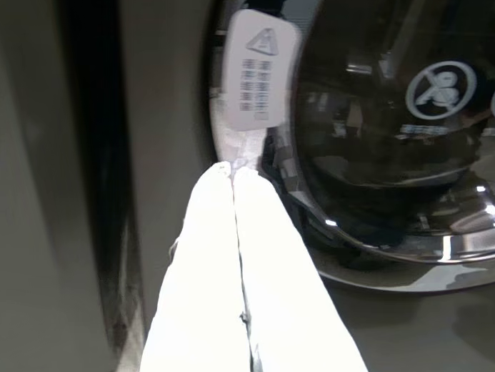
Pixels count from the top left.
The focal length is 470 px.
the PULL tag at (x=263, y=37) how wide
I need it in inches. 2.1in
What's the physical length of the PULL tag at (x=263, y=37) in inches? 3.6in
Need depth of the PULL tag at (x=263, y=37) from the camera. I need it in inches. 13.6in
